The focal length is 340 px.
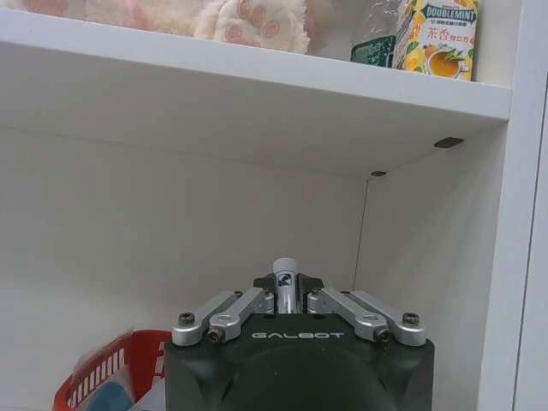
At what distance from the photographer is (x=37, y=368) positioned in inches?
15.10

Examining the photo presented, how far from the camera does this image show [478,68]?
20.9 cm

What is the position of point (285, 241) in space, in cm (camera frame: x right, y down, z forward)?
(1.8, 4.0, 40.2)

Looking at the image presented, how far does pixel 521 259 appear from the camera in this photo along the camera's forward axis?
0.172 meters

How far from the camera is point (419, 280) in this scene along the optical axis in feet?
0.815

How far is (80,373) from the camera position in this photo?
0.864 ft

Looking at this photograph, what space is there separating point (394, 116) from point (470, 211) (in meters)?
0.073

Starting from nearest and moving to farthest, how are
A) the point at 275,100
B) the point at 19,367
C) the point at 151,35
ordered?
the point at 151,35
the point at 275,100
the point at 19,367

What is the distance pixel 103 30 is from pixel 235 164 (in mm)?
240

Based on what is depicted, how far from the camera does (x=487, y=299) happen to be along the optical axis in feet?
0.566

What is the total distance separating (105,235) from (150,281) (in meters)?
0.076

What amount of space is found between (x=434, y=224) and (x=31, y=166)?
438mm

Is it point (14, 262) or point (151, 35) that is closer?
point (151, 35)

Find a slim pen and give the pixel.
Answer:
(285,275)

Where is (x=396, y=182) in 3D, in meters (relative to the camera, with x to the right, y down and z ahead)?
(0.121, -0.024, 0.321)

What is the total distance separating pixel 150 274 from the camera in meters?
0.393

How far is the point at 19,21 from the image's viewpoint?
170 mm

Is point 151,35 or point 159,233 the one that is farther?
point 159,233
